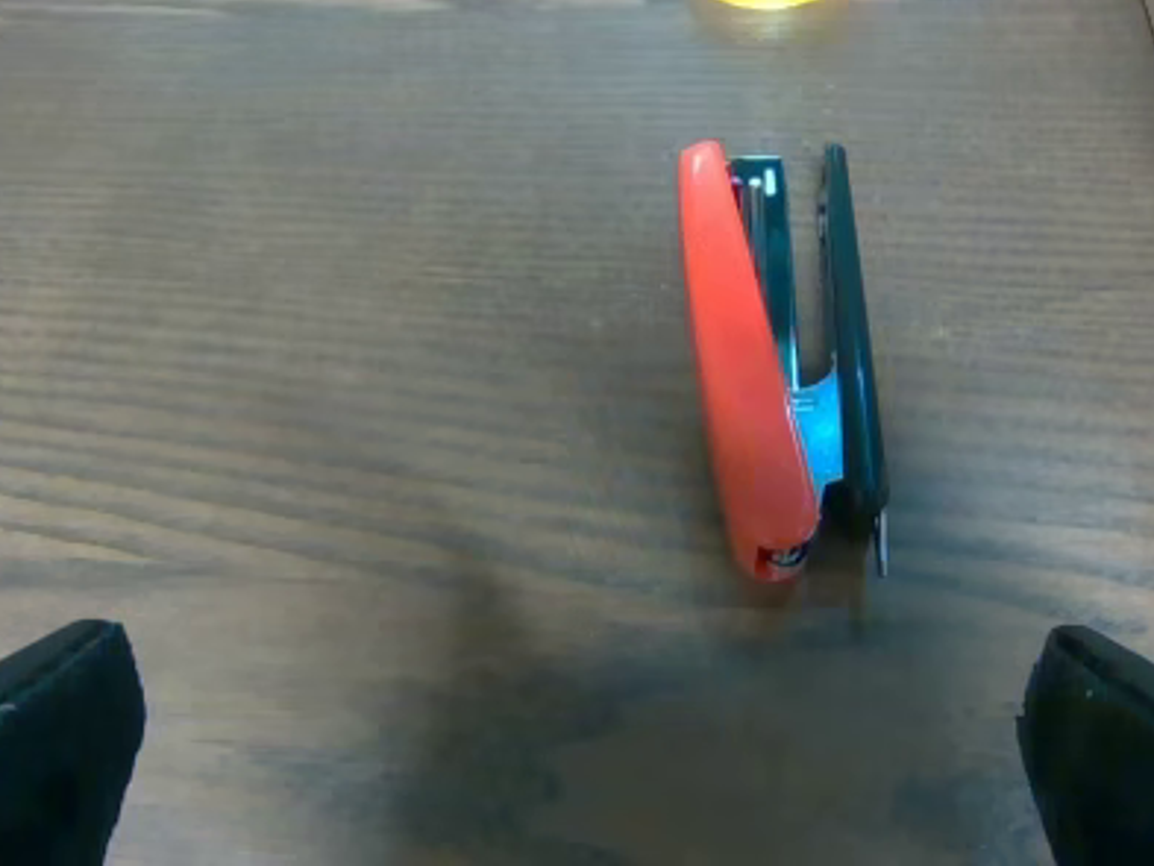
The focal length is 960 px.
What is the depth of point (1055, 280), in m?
0.218
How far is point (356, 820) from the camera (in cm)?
17.6
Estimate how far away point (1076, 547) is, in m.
0.186
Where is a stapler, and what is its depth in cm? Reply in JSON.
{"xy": [797, 465], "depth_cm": 17.7}
